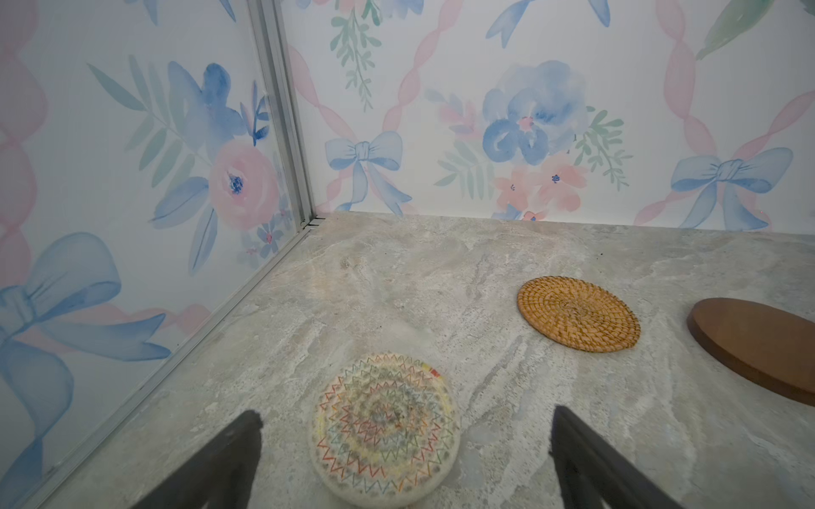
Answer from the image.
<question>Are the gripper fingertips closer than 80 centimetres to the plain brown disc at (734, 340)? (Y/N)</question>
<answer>Y.</answer>
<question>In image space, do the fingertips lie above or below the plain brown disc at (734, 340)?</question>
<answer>Below.</answer>
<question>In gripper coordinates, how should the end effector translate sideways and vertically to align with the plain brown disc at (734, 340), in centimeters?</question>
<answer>right: 28.7 and down: 7.7</answer>
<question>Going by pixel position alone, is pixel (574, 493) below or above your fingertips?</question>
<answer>Below.</answer>
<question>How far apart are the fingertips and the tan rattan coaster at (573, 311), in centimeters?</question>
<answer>25.9</answer>
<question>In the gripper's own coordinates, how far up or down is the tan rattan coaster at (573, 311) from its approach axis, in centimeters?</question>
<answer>down: 8.3</answer>
